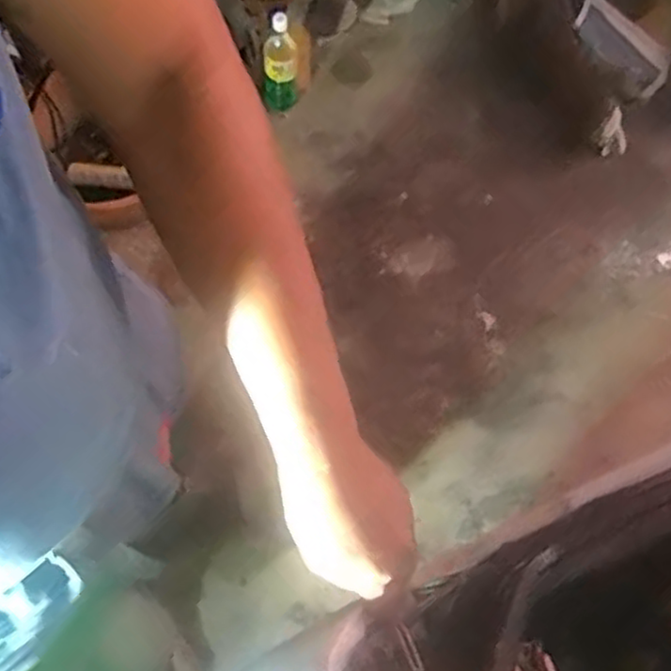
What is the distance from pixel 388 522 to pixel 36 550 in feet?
0.703

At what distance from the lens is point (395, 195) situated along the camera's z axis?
5.306 feet

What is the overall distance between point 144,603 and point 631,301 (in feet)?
4.106

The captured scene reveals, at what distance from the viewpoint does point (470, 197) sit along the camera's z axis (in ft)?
5.623

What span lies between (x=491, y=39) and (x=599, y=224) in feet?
2.072

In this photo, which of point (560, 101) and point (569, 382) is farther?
point (560, 101)

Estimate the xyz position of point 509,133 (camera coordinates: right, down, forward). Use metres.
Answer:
(0.489, -0.563, 1.971)

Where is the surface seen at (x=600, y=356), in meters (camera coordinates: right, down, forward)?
(0.602, 0.049, 1.588)

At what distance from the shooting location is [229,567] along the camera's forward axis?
4.236ft

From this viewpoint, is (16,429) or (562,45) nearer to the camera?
(16,429)

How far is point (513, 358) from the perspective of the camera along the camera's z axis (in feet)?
5.092

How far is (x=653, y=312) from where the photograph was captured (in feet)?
5.409

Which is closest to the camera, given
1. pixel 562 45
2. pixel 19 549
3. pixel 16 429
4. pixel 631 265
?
pixel 16 429

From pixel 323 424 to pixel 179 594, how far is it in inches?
37.36

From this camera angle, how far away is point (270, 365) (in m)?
0.432

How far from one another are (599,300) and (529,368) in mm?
266

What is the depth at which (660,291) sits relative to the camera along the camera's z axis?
5.482 feet

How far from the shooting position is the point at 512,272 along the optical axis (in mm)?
1641

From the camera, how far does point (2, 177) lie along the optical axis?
27.5 centimetres

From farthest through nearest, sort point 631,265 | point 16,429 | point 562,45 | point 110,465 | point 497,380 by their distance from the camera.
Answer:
point 562,45 > point 631,265 > point 497,380 > point 110,465 > point 16,429

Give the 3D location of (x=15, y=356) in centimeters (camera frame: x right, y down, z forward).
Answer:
(-14.1, 1.0, 31.3)

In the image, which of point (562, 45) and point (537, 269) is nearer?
point (537, 269)

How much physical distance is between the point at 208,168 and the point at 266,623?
3.508 ft
